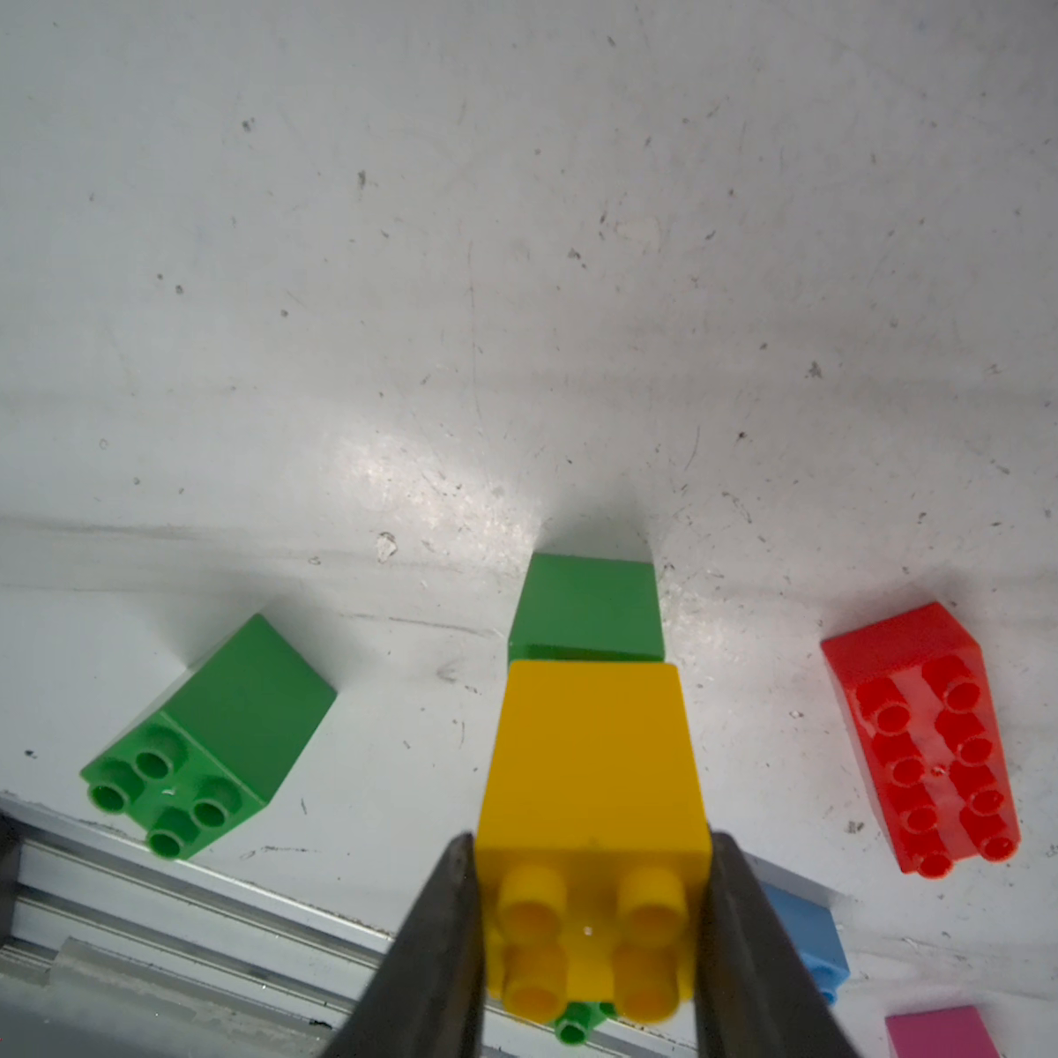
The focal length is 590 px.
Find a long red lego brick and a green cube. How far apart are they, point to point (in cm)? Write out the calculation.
Long red lego brick: at (907, 666), depth ≈ 14.1 cm
Green cube: at (201, 762), depth ≈ 13.2 cm
Difference in the image plane ≈ 16.3 cm
Depth difference = 14.1 - 13.2 = 0.9 cm
Total distance = √(difference in the image plane² + depth difference²) = √(16.3² + 0.9²) = 16.3 cm
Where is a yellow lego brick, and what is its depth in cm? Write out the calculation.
Position in the image: (595, 831)
Edges: (475, 841), (710, 842)
Apparent span = √((710 - 475)² + (842 - 841)²) = 235 px
Physical span ≈ 3.5 cm
Distance from the camera = focal length × physical span / apparent span = 590 × 3.5 / 235 = 8.8 cm
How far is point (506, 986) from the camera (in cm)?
8.3
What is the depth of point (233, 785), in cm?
13.5
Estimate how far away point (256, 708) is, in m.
0.148
